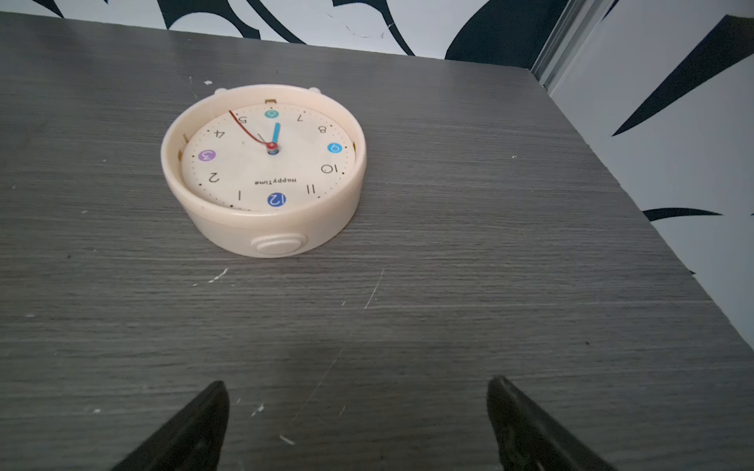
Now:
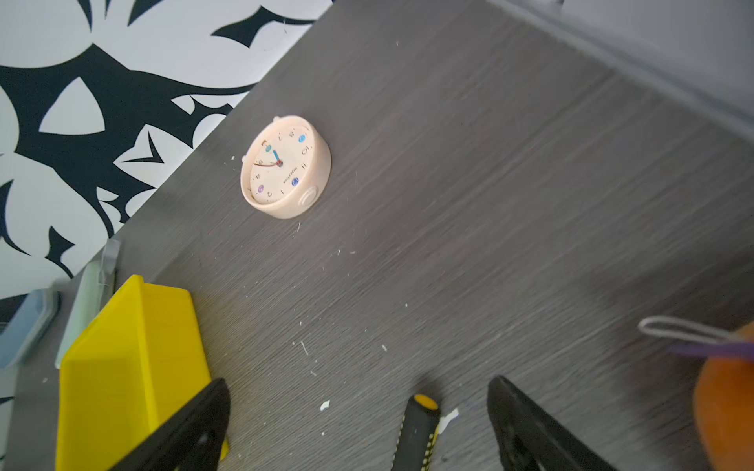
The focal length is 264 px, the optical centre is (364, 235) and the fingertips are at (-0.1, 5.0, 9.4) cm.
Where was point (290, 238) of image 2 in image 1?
[185, 284]
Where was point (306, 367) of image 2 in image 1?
out of view
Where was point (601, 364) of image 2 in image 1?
out of view
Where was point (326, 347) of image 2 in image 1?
out of view
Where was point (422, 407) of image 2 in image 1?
out of view
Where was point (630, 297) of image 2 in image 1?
out of view
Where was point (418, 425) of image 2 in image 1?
out of view
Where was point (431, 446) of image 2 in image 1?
out of view
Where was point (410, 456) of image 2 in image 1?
out of view
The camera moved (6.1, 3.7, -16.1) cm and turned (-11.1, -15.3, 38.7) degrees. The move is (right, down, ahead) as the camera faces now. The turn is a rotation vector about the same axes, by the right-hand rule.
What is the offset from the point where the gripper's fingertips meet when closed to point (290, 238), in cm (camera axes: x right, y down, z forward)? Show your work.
Same point in image 1: (185, 284)
Lens distortion: small
With the camera's turn undone = (185, 284) rotated by (11.1, 15.3, -38.7) degrees = (317, 298)
Parallax in y = 298 - 238 = 60 px
Pixels from centre = 298 - 235 = 63 px
Depth = (focal length * move down - pixels from centre * move ahead) / parallax = (264 * 3.7 - 63 * (-16.1)) / 60 = (976.8 - (-1014.3)) / 60 = 1991.1 / 60 = 33.2 cm
Right of the camera = (x - centre x) * depth / focal length = (290 - 364) * 33.2 / 264 = -9.3 cm
Down from the camera = (y - centre y) * depth / focal length = (238 - 235) * 33.2 / 264 = 0.4 cm
From the fingertips = (right, down, depth) - fingertips = (-9.3, 0.4, 33.2) - (-0.1, 5.0, 9.4) = (-9.2, -4.6, 23.8) cm
Between the fingers? no
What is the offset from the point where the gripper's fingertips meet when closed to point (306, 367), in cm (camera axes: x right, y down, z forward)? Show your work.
Same point in image 1: out of view, so can't triangulate
Estimated depth: about 27.8 cm
Right of the camera: about -6.1 cm
Down from the camera: about 13.0 cm
From the fingertips = (right, down, depth) - fingertips = (-6.1, 13.0, 27.8) - (-0.1, 5.0, 9.4) = (-6.0, 8.0, 18.4) cm
Between the fingers? no
